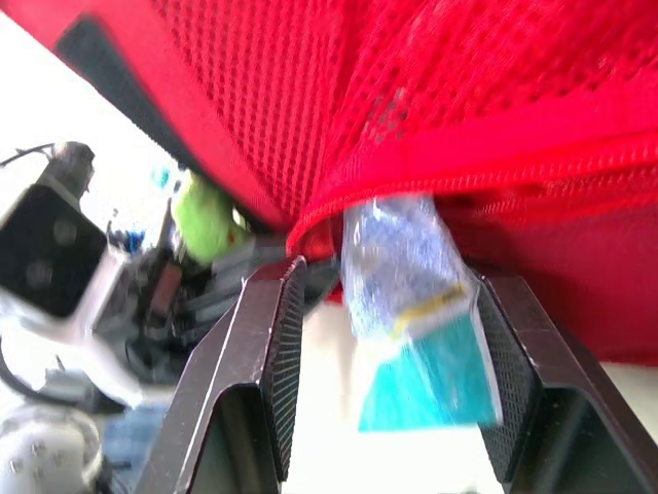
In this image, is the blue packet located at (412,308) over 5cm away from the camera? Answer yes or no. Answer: yes
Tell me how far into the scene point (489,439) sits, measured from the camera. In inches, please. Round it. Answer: 3in
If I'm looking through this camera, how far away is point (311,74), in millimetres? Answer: 92mm
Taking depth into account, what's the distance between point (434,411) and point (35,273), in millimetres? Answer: 139mm
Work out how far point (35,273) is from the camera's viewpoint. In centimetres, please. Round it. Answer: 14cm
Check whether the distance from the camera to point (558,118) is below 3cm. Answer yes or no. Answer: no
